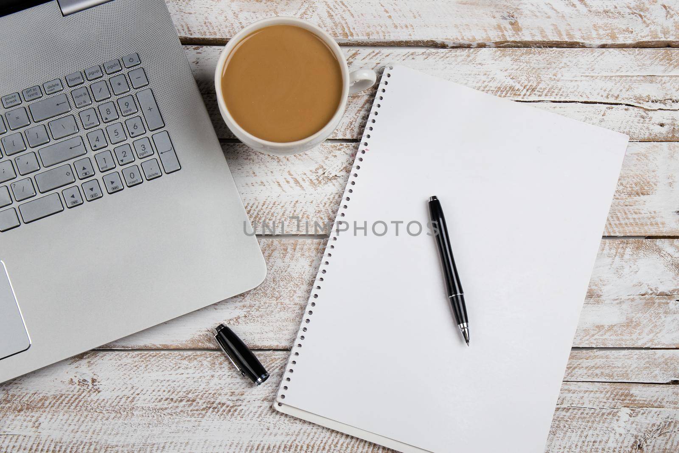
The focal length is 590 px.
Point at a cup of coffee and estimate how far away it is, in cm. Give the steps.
Position in the image: (285, 85)
Opposite edges: (217, 90), (375, 78)
Apparent size = sqrt((375 - 217)**2 + (90 - 78)**2) = 158 px
Actual size ~ 11.6 cm
Distance = focal length * actual size / apparent size = 590 * 11.6 / 158 = 43.3 cm
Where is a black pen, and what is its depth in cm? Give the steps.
Position in the image: (450, 266)
Opposite edges: (432, 197), (468, 345)
Apparent size = sqrt((468 - 432)**2 + (345 - 197)**2) = 152 px
Actual size ~ 12.7 cm
Distance = focal length * actual size / apparent size = 590 * 12.7 / 152 = 49.3 cm
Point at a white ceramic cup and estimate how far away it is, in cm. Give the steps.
Position in the image: (327, 130)
Opposite edges: (220, 108), (372, 70)
Apparent size = sqrt((372 - 220)**2 + (108 - 70)**2) = 157 px
Actual size ~ 11.3 cm
Distance = focal length * actual size / apparent size = 590 * 11.3 / 157 = 42.5 cm
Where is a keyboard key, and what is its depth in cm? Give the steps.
Position in the image: (62, 151)
Opposite edges: (40, 158), (84, 144)
Apparent size = sqrt((84 - 40)**2 + (158 - 144)**2) = 46 px
Actual size ~ 3.6 cm
Distance = focal length * actual size / apparent size = 590 * 3.6 / 46 = 46.2 cm
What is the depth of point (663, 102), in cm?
53.5
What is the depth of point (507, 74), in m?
0.534
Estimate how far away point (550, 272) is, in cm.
50.5
